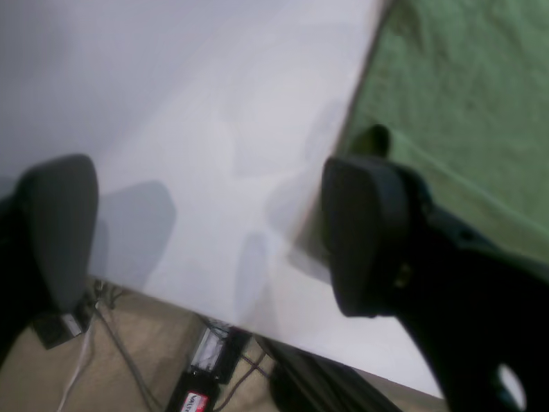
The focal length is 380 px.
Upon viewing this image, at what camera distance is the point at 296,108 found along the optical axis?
0.202 meters

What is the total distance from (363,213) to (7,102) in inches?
5.92

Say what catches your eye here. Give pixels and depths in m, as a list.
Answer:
- t-shirt [516, 83]: 0.267 m

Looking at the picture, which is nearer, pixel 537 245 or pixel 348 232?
pixel 348 232

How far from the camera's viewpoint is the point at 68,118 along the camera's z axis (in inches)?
6.06

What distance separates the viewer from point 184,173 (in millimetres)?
180

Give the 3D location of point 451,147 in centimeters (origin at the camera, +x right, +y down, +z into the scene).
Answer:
(10.7, -3.6, 25.1)

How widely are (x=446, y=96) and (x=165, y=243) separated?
190 millimetres

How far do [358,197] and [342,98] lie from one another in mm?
139

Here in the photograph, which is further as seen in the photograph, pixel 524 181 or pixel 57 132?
pixel 524 181

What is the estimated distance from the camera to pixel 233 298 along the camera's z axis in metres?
0.198

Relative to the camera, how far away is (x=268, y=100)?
0.638 feet

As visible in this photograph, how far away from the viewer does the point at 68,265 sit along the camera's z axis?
8.4 cm

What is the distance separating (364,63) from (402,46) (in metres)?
0.028

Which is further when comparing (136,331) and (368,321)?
(136,331)

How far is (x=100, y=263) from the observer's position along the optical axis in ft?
0.552

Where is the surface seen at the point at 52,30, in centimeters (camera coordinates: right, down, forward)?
(-9.5, -7.6, 14.7)

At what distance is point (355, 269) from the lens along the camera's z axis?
0.290 ft
